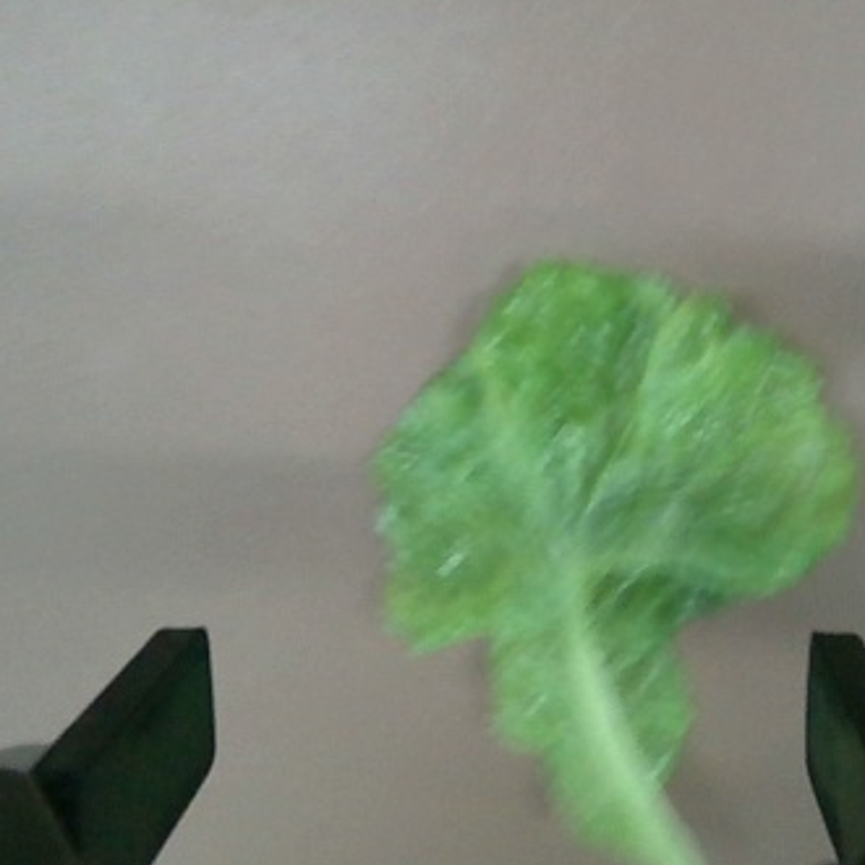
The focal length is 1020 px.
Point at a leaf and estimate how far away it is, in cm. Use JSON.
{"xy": [625, 466], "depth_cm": 27.2}
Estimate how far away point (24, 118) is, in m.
0.28
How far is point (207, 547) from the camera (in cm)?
29.3
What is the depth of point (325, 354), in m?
0.28
